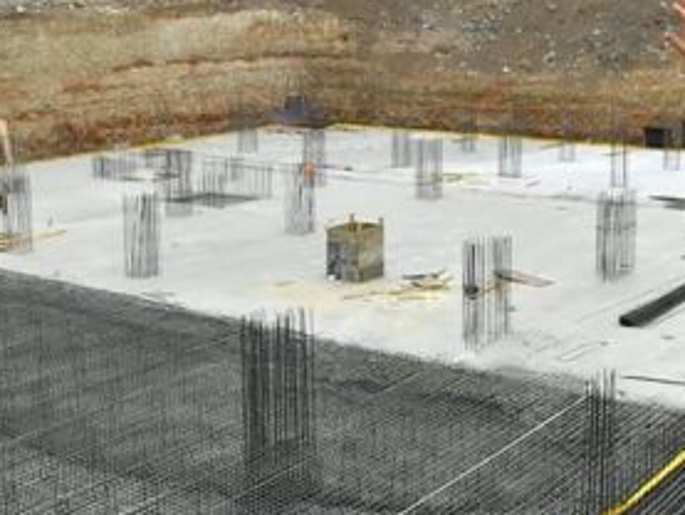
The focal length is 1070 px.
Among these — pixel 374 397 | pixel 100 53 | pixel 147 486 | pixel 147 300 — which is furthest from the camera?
pixel 100 53

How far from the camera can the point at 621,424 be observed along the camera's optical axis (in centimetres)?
667

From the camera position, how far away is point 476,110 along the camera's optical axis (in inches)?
816

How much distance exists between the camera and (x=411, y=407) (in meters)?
7.03

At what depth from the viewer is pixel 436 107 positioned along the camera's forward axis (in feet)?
69.2

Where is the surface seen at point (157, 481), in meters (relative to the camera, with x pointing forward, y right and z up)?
(5.90, -1.01, -1.21)

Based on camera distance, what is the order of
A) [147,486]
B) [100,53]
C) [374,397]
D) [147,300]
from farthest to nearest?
[100,53]
[147,300]
[374,397]
[147,486]

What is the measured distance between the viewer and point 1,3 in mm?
23265

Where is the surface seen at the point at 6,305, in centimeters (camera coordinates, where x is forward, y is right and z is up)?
(914, -289, -41)

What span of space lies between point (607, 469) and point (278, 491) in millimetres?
1718

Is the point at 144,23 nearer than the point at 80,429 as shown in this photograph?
No

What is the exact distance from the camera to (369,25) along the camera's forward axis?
26988 millimetres

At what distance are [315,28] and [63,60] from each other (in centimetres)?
744

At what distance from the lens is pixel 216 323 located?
8.77 meters

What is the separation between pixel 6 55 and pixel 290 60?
6.76 meters

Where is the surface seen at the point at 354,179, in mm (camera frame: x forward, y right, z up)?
(15287, 170, 1125)

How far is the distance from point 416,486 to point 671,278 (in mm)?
5033

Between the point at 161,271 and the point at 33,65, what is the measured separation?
11565 mm

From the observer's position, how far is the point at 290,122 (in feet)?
67.9

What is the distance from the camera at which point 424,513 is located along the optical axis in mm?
5497

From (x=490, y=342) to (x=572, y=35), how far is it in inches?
693

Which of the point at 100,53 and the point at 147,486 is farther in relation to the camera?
the point at 100,53

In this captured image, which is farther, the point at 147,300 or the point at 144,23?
the point at 144,23
